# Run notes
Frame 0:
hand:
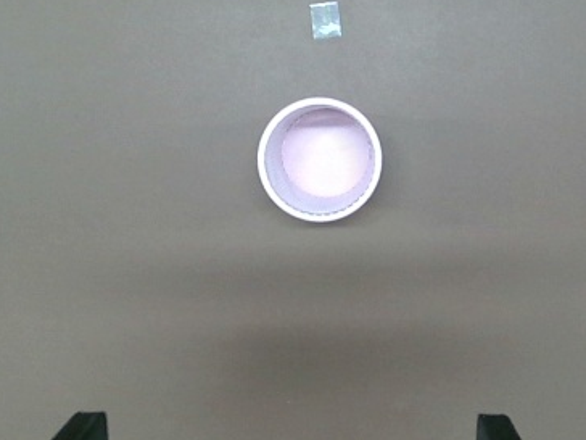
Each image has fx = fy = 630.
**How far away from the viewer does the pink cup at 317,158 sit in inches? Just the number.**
20.1

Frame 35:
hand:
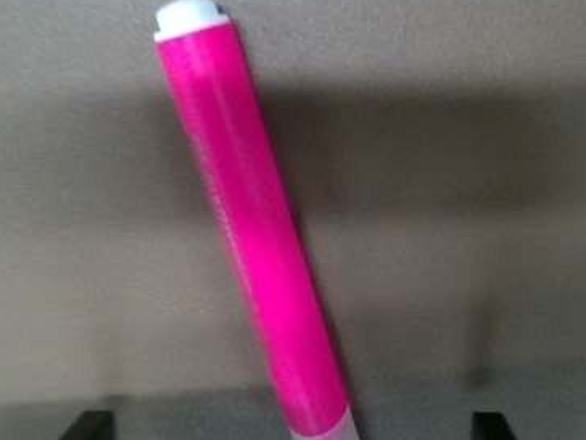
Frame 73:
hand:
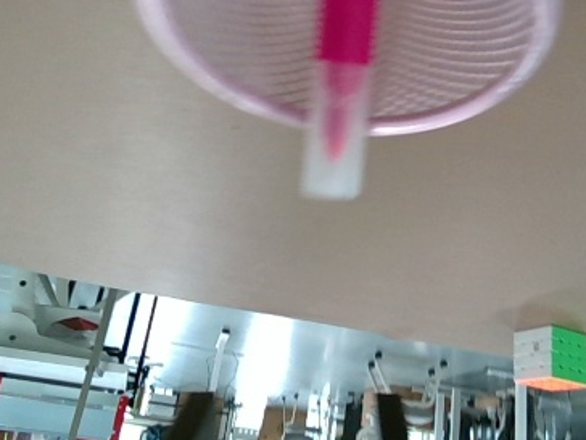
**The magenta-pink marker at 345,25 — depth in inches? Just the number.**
5.9

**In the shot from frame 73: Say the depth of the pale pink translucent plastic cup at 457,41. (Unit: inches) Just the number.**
6.6

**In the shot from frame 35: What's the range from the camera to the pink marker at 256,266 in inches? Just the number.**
5.4

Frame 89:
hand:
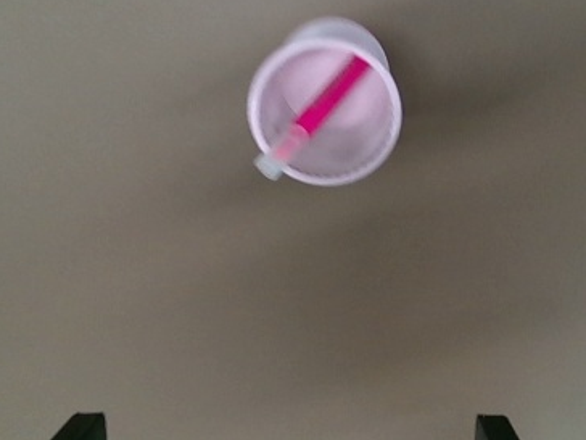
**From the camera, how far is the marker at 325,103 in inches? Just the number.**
15.7

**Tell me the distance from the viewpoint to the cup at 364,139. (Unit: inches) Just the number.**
16.5

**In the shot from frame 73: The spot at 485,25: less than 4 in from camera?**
no

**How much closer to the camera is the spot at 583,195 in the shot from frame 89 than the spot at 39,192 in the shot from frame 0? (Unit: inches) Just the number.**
3.7

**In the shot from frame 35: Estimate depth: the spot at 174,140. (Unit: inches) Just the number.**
5.6

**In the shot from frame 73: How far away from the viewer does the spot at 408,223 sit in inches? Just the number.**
18.8

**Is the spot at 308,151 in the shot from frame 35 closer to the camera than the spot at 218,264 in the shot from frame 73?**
yes

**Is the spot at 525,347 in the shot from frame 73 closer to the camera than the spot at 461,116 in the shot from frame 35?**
no

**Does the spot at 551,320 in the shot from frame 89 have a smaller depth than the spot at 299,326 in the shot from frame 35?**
no

